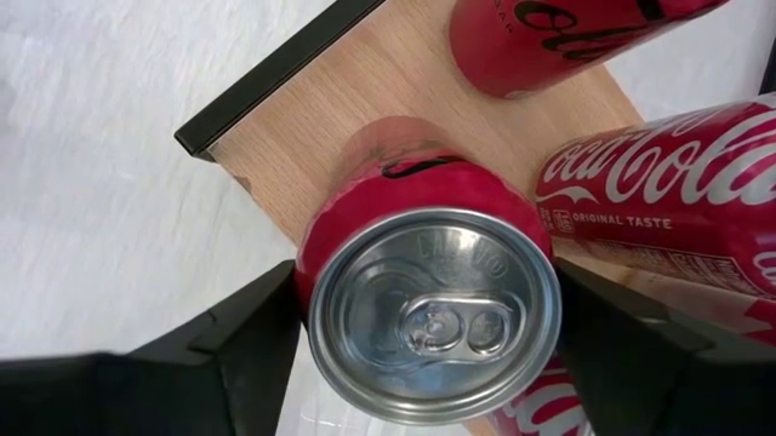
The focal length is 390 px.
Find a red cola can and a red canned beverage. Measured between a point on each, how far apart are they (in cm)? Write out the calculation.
Red cola can: at (427, 280), depth ~ 8.2 cm
Red canned beverage: at (526, 42), depth ~ 15.0 cm
Difference in the image plane ~ 9.3 cm
Depth difference = 15.0 - 8.2 = 6.8 cm
Total distance = sqrt(difference in the image plane**2 + depth difference**2) = sqrt(9.3**2 + 6.8**2) = 11.5 cm
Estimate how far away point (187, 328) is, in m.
0.066
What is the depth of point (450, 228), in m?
0.079
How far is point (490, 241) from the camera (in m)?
0.080
